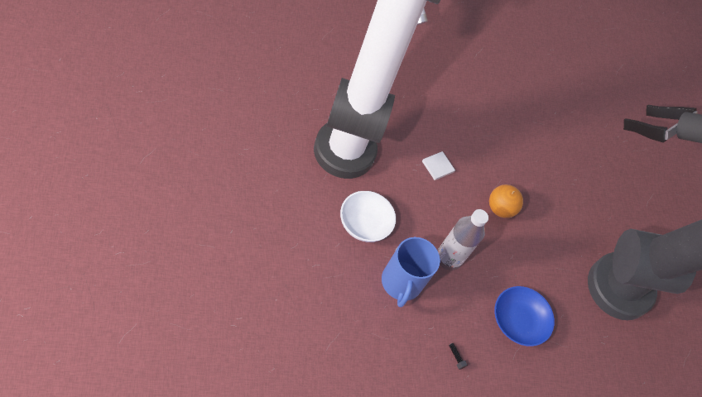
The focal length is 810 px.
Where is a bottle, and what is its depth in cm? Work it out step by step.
Position in the image: (463, 240)
Edges: (452, 230), (474, 248)
Size in the image = sqrt((474 - 452)**2 + (248 - 230)**2) = 28 px
Physical size ~ 5.6 cm
Depth = focal length * physical size / size in the image = 810 * 5.6 / 28 = 162.0 cm
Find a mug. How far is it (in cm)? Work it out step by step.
Position in the image: (415, 264)
Edges: (390, 294), (429, 242)
Size in the image = sqrt((429 - 390)**2 + (294 - 242)**2) = 65 px
Physical size ~ 13.0 cm
Depth = focal length * physical size / size in the image = 810 * 13.0 / 65 = 162.0 cm
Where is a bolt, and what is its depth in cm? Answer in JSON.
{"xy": [458, 357], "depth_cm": 155.0}
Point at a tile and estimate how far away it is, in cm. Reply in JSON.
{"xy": [438, 165], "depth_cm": 176.2}
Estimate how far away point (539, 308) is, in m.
1.640
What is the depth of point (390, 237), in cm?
166.0
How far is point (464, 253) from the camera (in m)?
1.583
